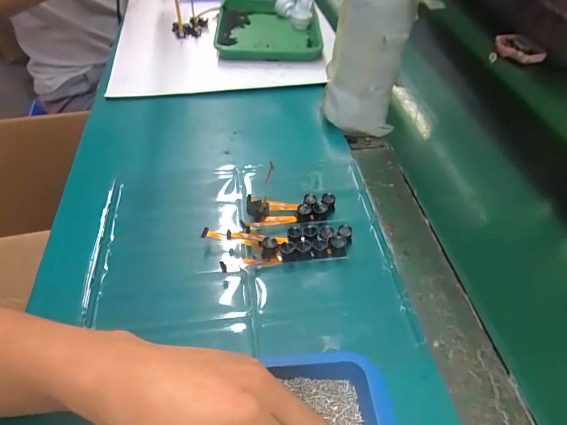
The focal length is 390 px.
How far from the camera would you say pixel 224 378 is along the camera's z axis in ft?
0.638

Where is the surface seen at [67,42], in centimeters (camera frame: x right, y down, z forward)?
(-41.3, -32.5, 74.1)

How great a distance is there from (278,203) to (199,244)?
3.34 inches

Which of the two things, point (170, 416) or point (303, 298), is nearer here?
point (170, 416)

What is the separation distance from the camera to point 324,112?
18.00 inches

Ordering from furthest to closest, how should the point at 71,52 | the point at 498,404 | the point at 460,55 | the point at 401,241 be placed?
the point at 460,55
the point at 71,52
the point at 401,241
the point at 498,404

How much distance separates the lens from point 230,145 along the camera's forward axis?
1.478 feet

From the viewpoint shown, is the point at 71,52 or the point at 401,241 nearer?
the point at 401,241

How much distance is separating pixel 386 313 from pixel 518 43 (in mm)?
608

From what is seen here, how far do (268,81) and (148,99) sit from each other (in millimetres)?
175

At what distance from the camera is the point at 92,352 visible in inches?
8.34

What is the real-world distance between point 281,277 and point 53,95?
0.753 metres

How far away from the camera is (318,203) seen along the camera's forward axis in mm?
372

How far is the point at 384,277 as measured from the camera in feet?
1.093

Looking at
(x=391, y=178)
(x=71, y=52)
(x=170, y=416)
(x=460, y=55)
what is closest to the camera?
(x=170, y=416)

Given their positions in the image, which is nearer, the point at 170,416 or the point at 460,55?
the point at 170,416

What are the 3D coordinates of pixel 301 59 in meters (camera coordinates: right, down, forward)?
(0.028, -0.233, 0.589)

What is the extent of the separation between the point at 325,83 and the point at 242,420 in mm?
448

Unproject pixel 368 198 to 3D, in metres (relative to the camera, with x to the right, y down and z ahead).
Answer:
(0.085, -0.014, 0.387)

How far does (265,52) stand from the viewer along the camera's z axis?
22.20 inches

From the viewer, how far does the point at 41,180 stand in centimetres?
106.2

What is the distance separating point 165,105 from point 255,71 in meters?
0.151

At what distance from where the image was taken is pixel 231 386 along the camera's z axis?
0.191 metres
